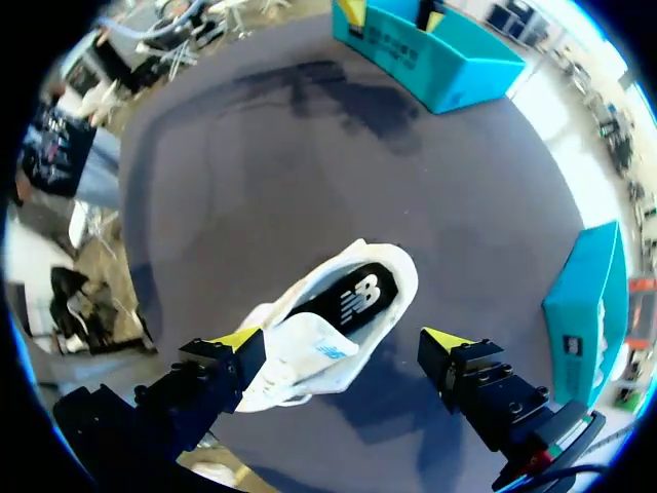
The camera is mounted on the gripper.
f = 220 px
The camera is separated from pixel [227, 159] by 0.290 metres.
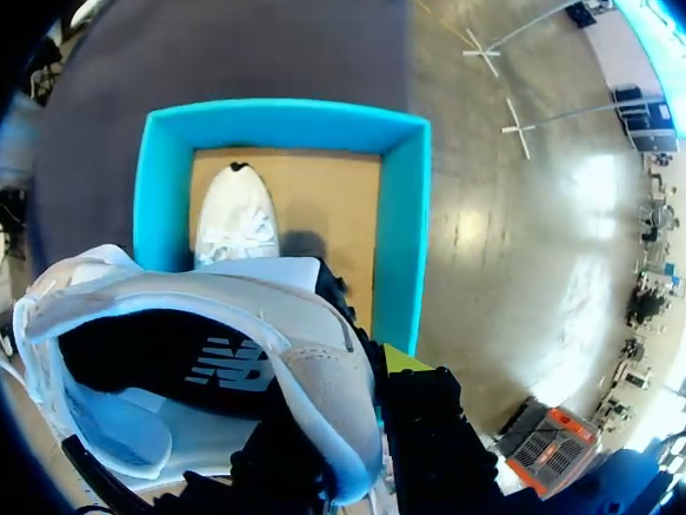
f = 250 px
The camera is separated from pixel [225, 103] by 0.183 metres.
